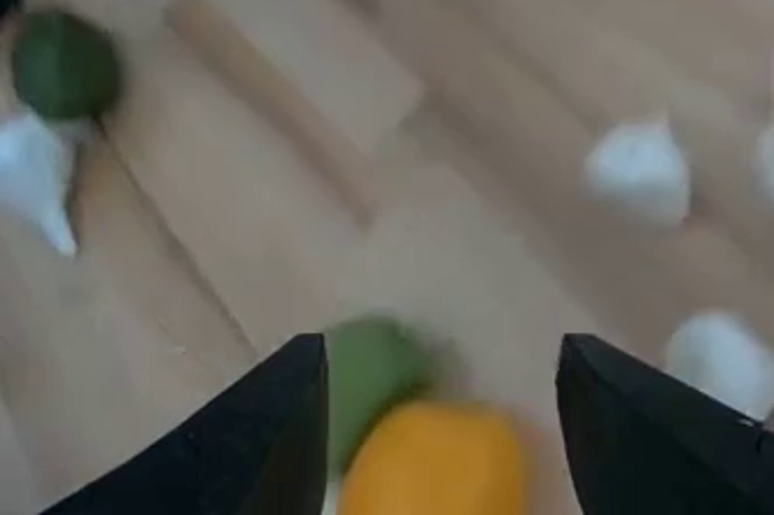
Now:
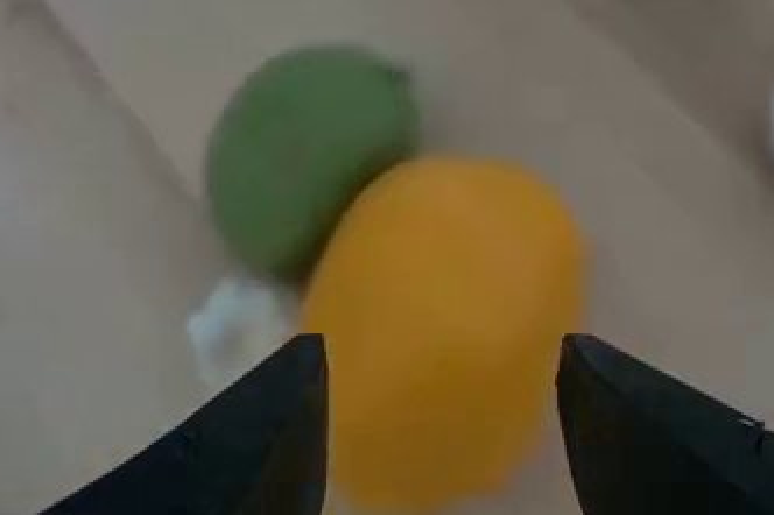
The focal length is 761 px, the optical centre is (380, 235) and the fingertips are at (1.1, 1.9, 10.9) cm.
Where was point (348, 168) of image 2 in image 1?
[378, 400]
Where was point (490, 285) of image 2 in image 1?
[453, 499]
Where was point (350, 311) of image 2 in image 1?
[370, 512]
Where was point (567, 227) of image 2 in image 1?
[511, 452]
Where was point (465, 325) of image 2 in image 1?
out of view
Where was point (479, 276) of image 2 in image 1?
[446, 492]
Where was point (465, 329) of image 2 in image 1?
out of view
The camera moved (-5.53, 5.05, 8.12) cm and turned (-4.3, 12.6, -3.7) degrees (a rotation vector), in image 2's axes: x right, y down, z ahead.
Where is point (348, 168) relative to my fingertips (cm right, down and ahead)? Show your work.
Same point in image 1: (378, 400)
Lens distortion: small
With the camera's turn undone = (378, 400) rotated by (4.3, -12.6, 3.7) degrees = (200, 338)
Parallax in y = 338 - 168 = 170 px
Pixels from centre = 338 - 235 = 103 px
Depth = (focal length * move down - pixels from centre * move ahead) / parallax = (761 * 5.05 - 103 * 8.12) / 170 = (3843.05 - 836.36) / 170 = 3006.69 / 170 = 17.7 cm
Right of the camera = (x - centre x) * depth / focal length = (348 - 380) * 17.7 / 761 = -0.7 cm
Down from the camera = (y - centre y) * depth / focal length = (168 - 235) * 17.7 / 761 = -1.6 cm
Offset = (right, down, depth) - fingertips = (-0.7, -1.6, 17.7) - (1.1, 1.9, 10.9) = (-1.8, -3.5, 6.8) cm
If I closed now, would that point be between the fingertips? no
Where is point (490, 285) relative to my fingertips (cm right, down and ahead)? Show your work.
Same point in image 1: (453, 499)
Lens distortion: small
With the camera's turn undone = (453, 499) rotated by (4.3, -12.6, 3.7) degrees = (270, 436)
Parallax in x = 270 - 490 = -220 px
Pixels from centre = 270 - 380 = -110 px
Depth = (focal length * move right - pixels from centre * move ahead) / parallax = (761 * (-5.53) - (-110) * 8.12) / (-220) = (-4208.33 - (-893.2)) / (-220) = -3315.13 / (-220) = 15.1 cm
Right of the camera = (x - centre x) * depth / focal length = (490 - 380) * 15.1 / 761 = 2.2 cm
Down from the camera = (y - centre y) * depth / focal length = (285 - 235) * 15.1 / 761 = 1.0 cm
Offset = (right, down, depth) - fingertips = (2.2, 1.0, 15.1) - (1.1, 1.9, 10.9) = (1.1, -0.9, 4.2) cm
If I closed now, would that point be between the fingertips? no
